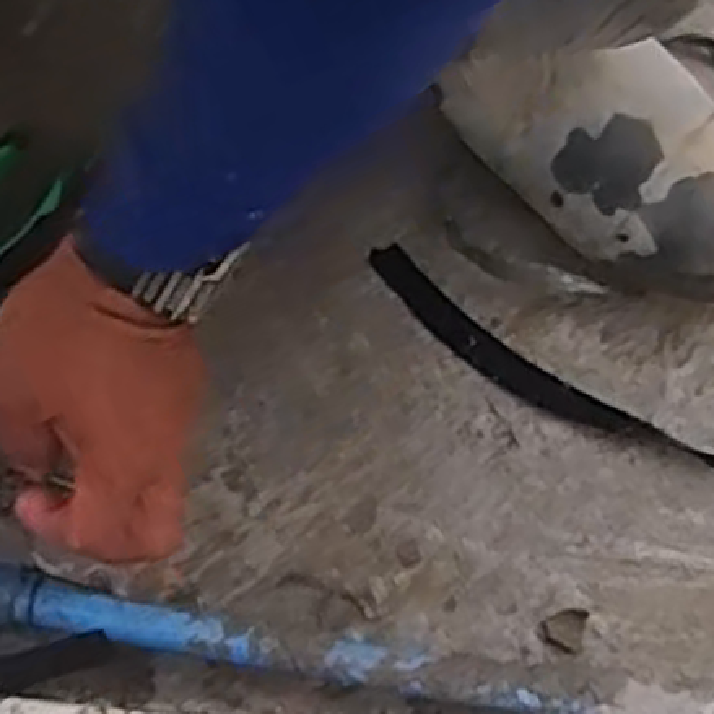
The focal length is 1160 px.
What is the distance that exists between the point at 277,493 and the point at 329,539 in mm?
37

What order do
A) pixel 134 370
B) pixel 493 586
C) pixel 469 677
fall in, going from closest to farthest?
1. pixel 134 370
2. pixel 469 677
3. pixel 493 586

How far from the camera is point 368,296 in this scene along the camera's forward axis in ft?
2.166

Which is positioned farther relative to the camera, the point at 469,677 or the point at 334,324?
the point at 334,324

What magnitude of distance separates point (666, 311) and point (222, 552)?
0.274m

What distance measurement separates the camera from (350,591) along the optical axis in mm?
621

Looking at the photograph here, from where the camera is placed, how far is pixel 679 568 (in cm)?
61.0

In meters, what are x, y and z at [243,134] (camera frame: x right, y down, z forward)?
(-0.041, -0.080, 0.416)

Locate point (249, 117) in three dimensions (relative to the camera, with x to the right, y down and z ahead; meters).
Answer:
(-0.038, -0.085, 0.413)

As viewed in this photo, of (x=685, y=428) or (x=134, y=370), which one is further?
(x=685, y=428)

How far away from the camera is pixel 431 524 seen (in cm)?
62.3

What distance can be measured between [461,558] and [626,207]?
0.202m

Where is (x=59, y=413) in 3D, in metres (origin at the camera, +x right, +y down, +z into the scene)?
(-0.123, 0.023, 0.502)

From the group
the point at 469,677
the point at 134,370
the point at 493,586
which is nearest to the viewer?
the point at 134,370

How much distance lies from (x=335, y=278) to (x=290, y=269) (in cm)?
2.7

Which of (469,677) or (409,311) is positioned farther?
(409,311)

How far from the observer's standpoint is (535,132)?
598 millimetres

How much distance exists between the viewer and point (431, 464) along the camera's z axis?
0.631 metres

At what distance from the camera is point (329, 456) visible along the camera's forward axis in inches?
25.08

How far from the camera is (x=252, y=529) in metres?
0.634

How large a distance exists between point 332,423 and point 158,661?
0.148 meters

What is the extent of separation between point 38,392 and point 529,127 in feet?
0.909

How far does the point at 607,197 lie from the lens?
1.952 feet
